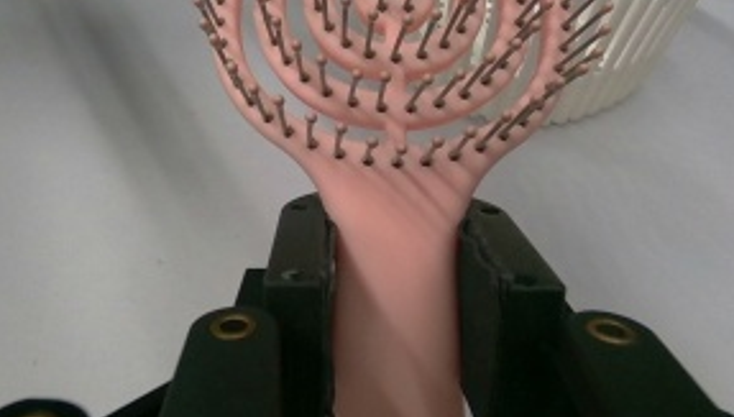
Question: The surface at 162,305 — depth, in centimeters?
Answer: 19.1 centimetres

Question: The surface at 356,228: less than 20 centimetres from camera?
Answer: Yes

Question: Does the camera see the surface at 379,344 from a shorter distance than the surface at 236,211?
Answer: Yes

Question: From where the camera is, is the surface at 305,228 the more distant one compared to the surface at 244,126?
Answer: No

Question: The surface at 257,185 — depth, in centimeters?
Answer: 22.0 centimetres

